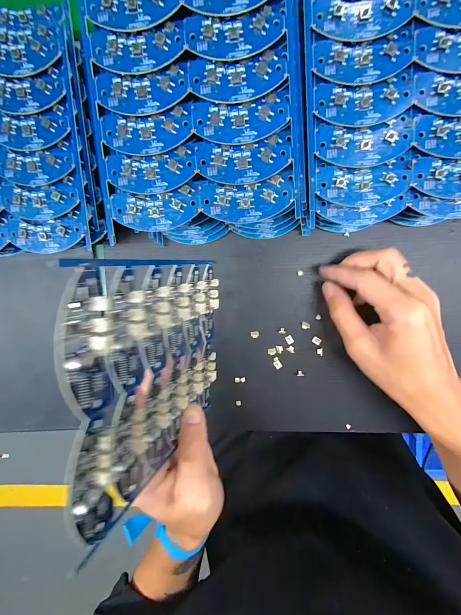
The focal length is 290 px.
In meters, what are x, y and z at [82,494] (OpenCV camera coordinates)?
(-0.065, 0.082, 0.128)

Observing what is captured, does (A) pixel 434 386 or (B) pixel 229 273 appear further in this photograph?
(B) pixel 229 273

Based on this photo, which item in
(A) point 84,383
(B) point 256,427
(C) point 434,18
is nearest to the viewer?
(A) point 84,383

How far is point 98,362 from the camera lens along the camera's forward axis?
5.19 inches

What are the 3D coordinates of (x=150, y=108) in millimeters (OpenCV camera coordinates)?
(-55, -137, 201)

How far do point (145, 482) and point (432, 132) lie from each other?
0.293m

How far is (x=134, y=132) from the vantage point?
0.666 ft

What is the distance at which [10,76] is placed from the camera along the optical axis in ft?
0.720

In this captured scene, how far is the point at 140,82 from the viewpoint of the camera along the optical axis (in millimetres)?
199

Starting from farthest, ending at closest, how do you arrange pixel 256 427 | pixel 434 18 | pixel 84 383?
pixel 256 427, pixel 434 18, pixel 84 383

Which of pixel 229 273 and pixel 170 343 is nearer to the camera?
pixel 170 343

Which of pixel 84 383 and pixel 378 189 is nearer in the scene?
pixel 84 383

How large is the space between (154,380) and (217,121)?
0.175m

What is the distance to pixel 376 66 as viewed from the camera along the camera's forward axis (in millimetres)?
193

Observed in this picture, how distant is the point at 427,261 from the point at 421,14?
0.609ft

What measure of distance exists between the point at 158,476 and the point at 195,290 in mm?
132

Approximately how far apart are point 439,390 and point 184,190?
0.234 metres

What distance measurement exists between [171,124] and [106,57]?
0.063 meters

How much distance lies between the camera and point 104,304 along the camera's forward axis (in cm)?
13.0

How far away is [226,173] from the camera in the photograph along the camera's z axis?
203 mm

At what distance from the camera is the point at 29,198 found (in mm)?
231

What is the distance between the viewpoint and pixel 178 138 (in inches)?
7.99

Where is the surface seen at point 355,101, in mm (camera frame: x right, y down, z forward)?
(84, -138, 196)
